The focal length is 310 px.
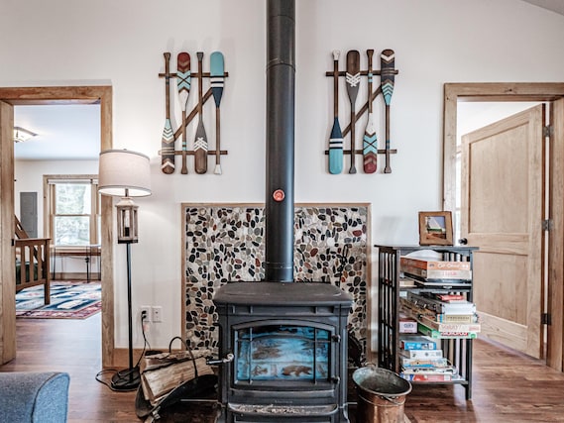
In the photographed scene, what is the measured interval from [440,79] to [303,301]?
187cm

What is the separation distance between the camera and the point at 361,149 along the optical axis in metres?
2.19

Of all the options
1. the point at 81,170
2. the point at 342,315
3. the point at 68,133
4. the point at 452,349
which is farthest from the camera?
the point at 81,170

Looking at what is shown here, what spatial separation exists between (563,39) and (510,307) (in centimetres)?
209

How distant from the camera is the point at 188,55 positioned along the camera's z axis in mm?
2231

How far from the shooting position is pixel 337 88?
217cm

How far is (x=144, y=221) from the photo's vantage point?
2295 millimetres

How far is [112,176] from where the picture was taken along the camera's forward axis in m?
1.91

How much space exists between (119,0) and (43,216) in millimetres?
5081

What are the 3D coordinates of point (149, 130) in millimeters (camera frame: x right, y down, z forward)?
(-978, -600, 2296)

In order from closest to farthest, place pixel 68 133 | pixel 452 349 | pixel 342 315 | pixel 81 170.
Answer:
1. pixel 342 315
2. pixel 452 349
3. pixel 68 133
4. pixel 81 170

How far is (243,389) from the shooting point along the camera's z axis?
4.95ft

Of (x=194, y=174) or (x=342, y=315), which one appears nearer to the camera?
(x=342, y=315)

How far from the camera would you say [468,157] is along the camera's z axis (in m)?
2.90

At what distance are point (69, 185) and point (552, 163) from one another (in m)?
7.08

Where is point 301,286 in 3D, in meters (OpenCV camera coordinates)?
(0.11, 0.41, 1.66)

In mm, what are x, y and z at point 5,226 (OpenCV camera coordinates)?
(-2115, 115, 2423)

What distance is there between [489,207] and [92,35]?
3.53 m

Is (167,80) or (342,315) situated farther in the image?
(167,80)

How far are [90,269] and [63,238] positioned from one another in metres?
0.86

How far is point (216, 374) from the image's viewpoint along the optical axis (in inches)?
78.2

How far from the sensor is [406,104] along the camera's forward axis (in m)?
2.17
